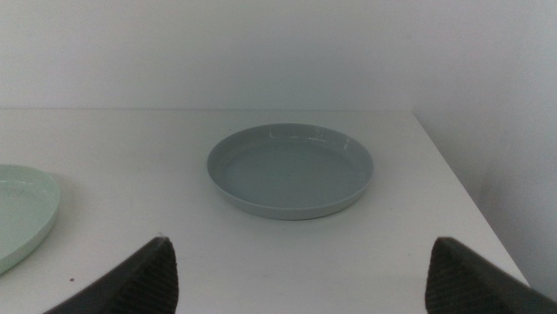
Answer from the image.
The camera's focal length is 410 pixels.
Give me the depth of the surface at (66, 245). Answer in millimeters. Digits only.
364

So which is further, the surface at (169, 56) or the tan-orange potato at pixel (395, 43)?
tan-orange potato not found

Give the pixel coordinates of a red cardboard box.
not in this picture

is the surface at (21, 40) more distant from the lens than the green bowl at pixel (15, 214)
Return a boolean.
true

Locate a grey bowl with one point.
(290, 170)

